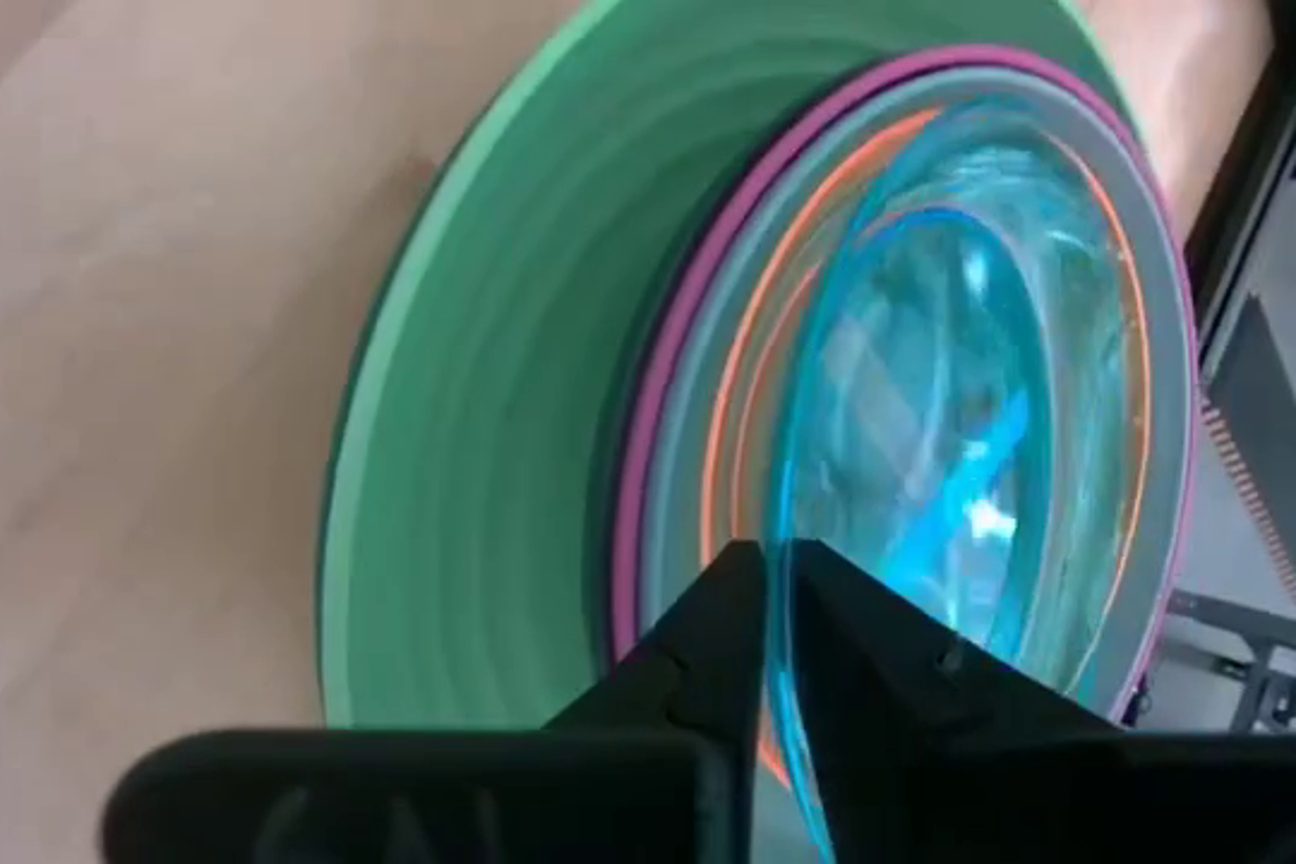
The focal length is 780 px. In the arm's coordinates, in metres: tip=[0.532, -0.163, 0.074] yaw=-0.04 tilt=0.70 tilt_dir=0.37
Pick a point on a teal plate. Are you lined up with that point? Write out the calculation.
Teal plate: at (958, 481)
Where the gripper would land if lowered straight down: (682, 540)
Error right in the picture ≈ 0.072 m
Error up in the picture ≈ 0.003 m
Picture right, in the arm's axes = (cos(yaw), sin(yaw)) = (cos(-0.04), sin(-0.04)) = (0.999, -0.040)
Picture up, in the arm's axes = (-sin(yaw), cos(yaw)) = (0.040, 0.999)
Move = error right * picture right + error up * picture up = 0.072 * (0.999, -0.040) + 0.003 * (0.040, 0.999) = (0.072, 0.000) m
New position = tip + move = (0.532, -0.163) + (0.072, 0.000) = (0.604, -0.163) m
Length of the move = sqrt(0.072^2 + 0.000^2) = 0.072 m
Lined up (within 0.02 m)? 0.072 >= 0.02, so no
